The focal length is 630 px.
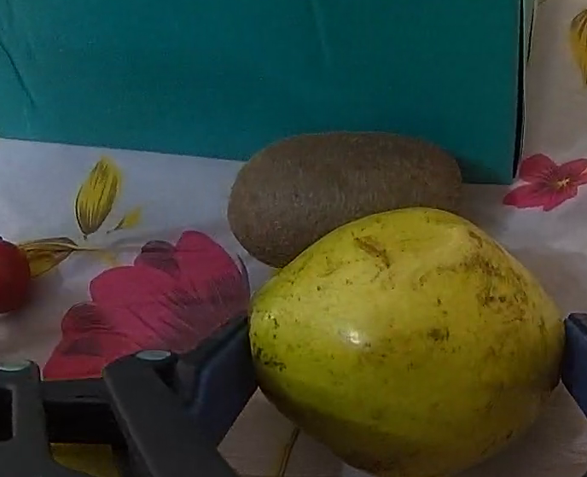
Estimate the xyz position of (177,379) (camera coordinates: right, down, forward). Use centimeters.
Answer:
(-2.0, 2.3, 10.3)

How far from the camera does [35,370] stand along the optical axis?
0.09 metres

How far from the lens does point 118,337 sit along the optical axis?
0.19 metres

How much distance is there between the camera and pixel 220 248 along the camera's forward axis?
0.20m

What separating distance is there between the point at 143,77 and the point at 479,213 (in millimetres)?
114

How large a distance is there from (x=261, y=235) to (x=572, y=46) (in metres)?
0.14

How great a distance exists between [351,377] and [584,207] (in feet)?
0.36

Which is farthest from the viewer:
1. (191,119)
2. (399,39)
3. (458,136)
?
(191,119)

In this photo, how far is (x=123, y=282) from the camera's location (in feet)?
0.67

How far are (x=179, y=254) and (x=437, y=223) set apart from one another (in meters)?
0.11

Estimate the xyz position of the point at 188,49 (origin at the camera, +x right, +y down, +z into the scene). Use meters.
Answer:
(-0.032, -0.054, 0.179)

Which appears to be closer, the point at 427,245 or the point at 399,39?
the point at 427,245

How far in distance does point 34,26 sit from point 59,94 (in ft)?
0.11

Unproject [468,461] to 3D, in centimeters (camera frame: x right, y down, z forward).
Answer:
(3.1, 4.2, 11.1)

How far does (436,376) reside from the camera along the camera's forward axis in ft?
0.33

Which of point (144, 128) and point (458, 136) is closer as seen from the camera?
point (458, 136)

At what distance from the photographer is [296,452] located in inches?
6.35

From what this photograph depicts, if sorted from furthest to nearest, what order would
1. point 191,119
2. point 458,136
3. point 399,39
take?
1. point 191,119
2. point 458,136
3. point 399,39

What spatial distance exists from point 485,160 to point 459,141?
1.1 centimetres

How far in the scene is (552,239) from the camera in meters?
0.17

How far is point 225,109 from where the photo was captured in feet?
0.65

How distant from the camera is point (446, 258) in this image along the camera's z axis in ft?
0.36

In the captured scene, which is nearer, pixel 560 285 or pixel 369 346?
pixel 369 346
